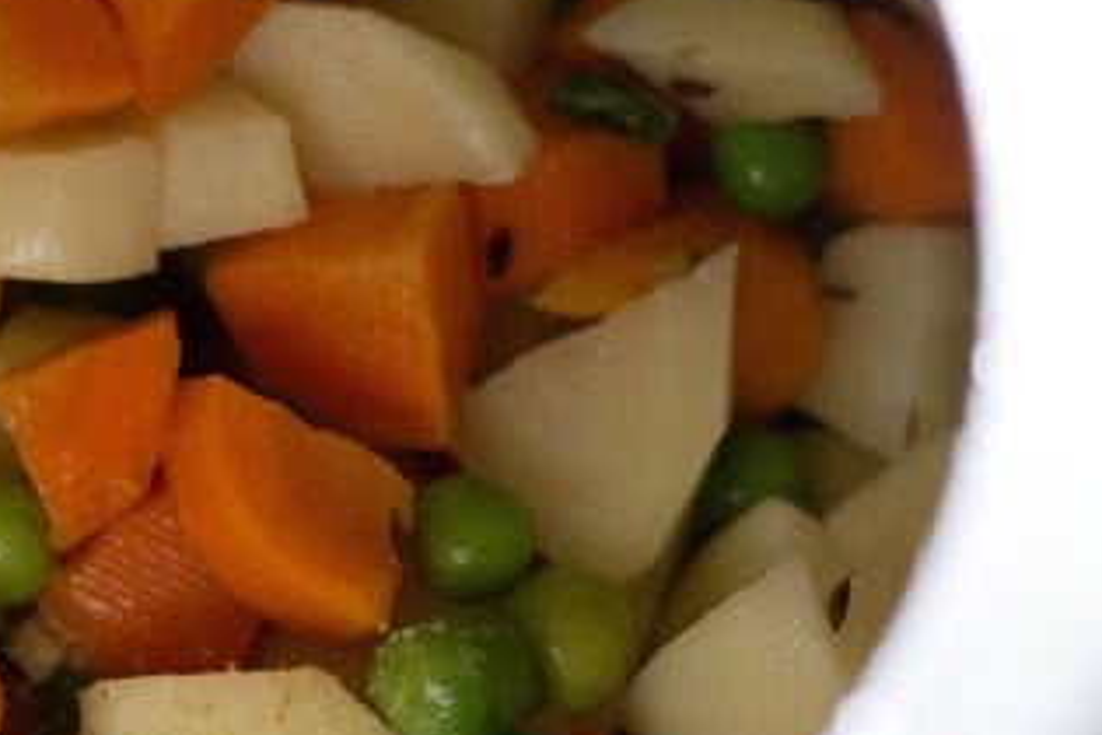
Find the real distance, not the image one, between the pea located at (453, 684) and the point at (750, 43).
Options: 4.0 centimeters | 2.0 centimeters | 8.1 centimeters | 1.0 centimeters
4.0 centimeters
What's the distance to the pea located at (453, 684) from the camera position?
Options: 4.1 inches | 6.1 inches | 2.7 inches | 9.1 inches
9.1 inches
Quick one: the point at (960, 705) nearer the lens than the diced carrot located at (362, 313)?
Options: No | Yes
Yes
